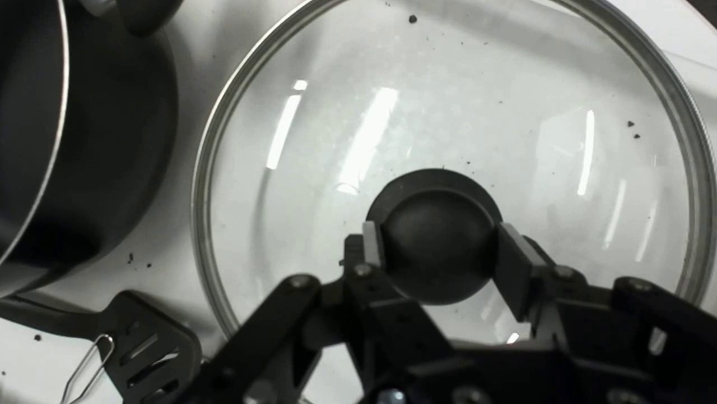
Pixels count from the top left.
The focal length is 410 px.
I wonder if point (236, 197) is further away from the camera than point (405, 354).
Yes.
Point (495, 65) from point (28, 109), distance (centimeters)?
34.2 centimetres.
how far between point (335, 23) and point (198, 19)
(Unit: centimeters)
9.8 centimetres.
What's the as-the-crow-flies distance from point (236, 197) to point (405, 354) (centimeters)?
21.5 centimetres.
Camera distance of point (28, 109) (centimeters)?
31.6 centimetres.
Depth estimate for point (60, 311), please. (Unit: centimeters)
31.2 centimetres.
